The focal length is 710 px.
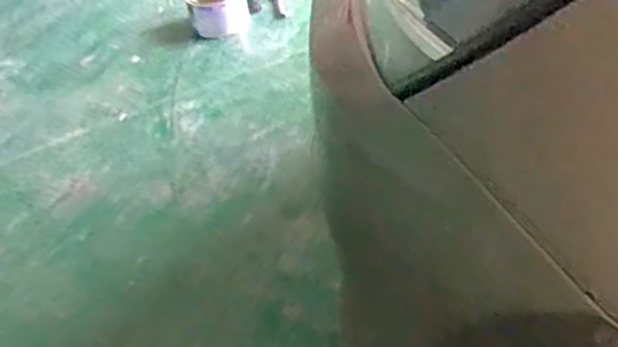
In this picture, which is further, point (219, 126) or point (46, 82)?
point (46, 82)

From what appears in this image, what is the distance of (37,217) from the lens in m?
1.27

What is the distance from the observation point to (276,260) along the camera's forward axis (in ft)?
4.04

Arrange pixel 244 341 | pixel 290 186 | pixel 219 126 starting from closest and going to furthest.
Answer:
pixel 244 341, pixel 290 186, pixel 219 126

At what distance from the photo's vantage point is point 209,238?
1241mm

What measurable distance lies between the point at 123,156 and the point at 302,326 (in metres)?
0.54

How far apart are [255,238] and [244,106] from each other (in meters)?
0.35

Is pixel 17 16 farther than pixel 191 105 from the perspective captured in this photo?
Yes

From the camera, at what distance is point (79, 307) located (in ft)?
3.84

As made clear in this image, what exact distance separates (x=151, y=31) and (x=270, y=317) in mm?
916

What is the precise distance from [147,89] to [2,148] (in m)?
0.32

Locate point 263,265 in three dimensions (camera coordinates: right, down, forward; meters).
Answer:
(-0.074, 0.155, 1.230)

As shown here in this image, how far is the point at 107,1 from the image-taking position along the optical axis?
193.2 centimetres

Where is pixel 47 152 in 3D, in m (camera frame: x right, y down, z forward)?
(-0.459, -0.040, 1.327)

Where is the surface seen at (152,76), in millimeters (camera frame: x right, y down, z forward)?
(-323, -203, 1519)

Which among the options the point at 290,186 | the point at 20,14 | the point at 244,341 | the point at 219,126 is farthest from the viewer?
the point at 20,14

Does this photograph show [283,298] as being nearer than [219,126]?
Yes

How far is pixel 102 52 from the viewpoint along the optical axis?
1.67 metres

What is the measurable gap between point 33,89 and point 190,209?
1.788 feet

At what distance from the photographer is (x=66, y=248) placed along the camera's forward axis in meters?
1.24

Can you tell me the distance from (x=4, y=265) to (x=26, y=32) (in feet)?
2.59

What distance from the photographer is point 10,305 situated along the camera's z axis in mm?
1127

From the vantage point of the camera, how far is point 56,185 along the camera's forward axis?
1314mm
